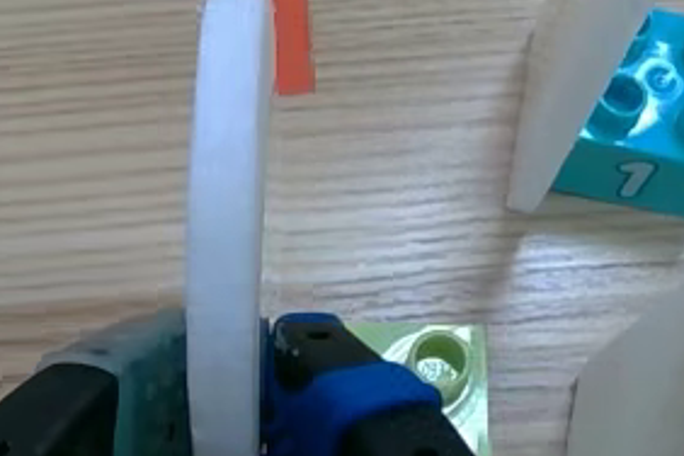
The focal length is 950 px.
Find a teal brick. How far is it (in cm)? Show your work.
Location: (658, 117)
Endpoints: (640, 207), (677, 16)
Size in pixels = sqrt((677 - 640)^2 + (207 - 16)^2) = 195 px
Real size: about 3.6 cm
Depth = focal length * real size / size in pixels = 950 * 3.6 / 195 = 17.5 cm
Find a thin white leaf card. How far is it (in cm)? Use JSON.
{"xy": [229, 151], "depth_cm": 8.6}
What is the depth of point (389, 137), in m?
0.191
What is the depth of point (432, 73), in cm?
19.6
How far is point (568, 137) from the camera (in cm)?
15.7
